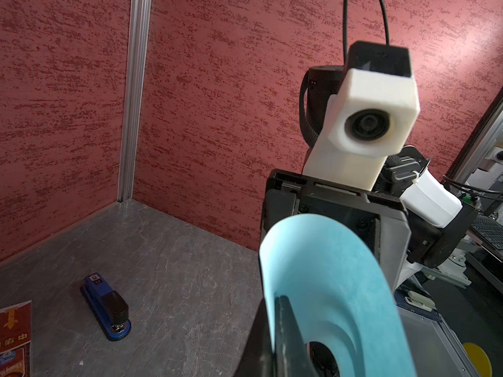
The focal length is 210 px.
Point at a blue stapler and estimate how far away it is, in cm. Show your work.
Location: (108, 305)
Opposite edges: (90, 274), (125, 336)
Size in pixels = √((125 − 90)² + (336 − 274)²) = 71 px
True size ≈ 15.2 cm
Depth = focal length × true size / size in pixels = 210 × 15.2 / 71 = 45.0 cm
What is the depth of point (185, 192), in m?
0.788
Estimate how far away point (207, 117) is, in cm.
69.1
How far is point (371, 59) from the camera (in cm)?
9.8
